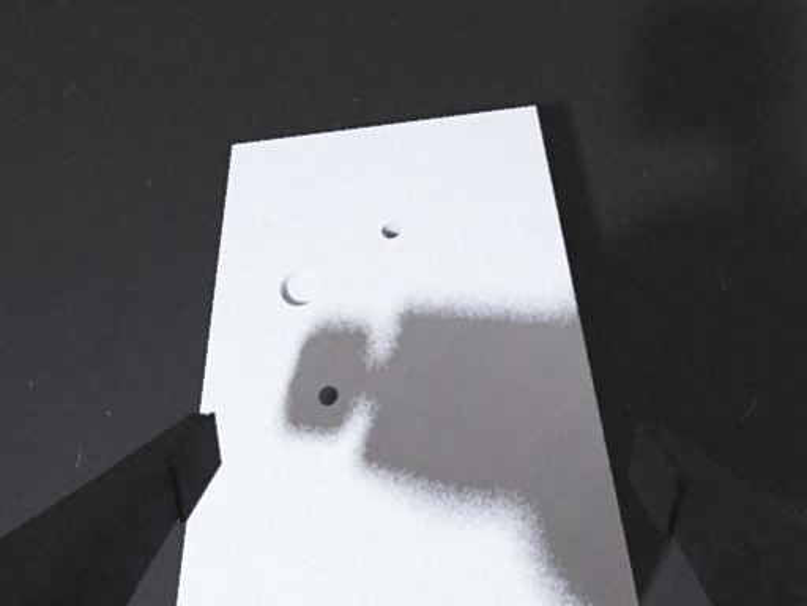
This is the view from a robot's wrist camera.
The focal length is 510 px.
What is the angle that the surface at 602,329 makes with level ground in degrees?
0
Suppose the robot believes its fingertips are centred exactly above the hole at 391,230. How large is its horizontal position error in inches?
3.0
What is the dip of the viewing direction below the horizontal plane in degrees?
65
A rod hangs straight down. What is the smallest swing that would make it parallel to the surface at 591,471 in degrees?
90
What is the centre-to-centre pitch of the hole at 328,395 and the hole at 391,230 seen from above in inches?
2.3
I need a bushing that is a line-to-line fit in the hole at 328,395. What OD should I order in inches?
0.2
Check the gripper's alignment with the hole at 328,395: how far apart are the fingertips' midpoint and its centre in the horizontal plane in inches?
1.4
